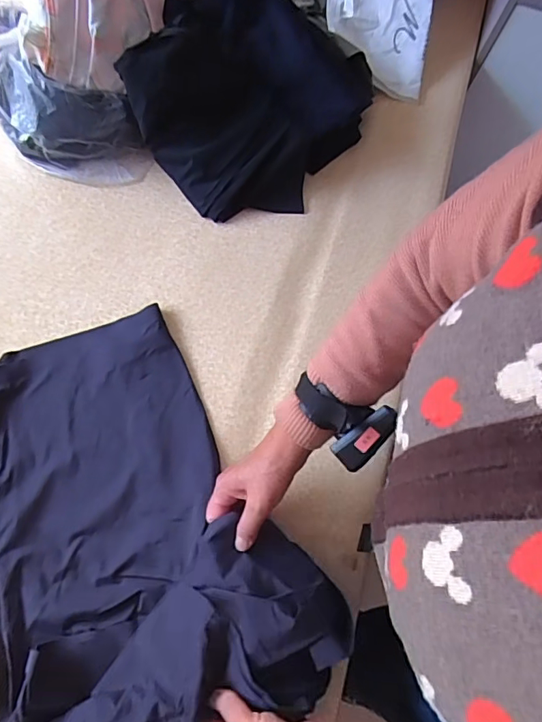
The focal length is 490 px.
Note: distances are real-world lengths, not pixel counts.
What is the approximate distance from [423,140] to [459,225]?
58.5cm

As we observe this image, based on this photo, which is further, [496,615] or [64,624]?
[64,624]

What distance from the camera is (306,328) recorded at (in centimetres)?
67.9

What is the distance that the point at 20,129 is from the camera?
0.67 metres

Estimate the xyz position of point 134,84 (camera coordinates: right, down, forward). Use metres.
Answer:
(-0.188, -0.379, 0.630)

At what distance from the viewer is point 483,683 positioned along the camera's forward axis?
0.688 feet

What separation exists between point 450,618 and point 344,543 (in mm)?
375

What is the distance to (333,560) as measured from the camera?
580mm

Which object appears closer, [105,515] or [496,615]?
[496,615]

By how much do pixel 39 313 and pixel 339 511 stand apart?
472 mm

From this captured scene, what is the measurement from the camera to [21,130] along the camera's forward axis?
0.67 m

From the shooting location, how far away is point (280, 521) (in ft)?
1.92

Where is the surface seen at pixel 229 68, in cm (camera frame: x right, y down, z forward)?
(-6.0, -41.2, 65.4)

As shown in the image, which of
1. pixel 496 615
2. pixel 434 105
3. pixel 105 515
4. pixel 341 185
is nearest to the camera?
pixel 496 615

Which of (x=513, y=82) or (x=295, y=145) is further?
(x=513, y=82)

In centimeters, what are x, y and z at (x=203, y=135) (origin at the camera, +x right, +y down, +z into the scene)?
(-10.0, -32.8, 68.1)

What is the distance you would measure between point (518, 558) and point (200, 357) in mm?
498

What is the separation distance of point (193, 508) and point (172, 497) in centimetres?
3.0

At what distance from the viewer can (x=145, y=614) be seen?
53.1cm

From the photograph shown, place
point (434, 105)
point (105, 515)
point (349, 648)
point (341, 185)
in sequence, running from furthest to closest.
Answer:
1. point (434, 105)
2. point (341, 185)
3. point (105, 515)
4. point (349, 648)

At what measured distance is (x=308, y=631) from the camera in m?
0.47

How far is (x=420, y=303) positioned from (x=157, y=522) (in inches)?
14.86

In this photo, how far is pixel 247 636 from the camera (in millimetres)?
463
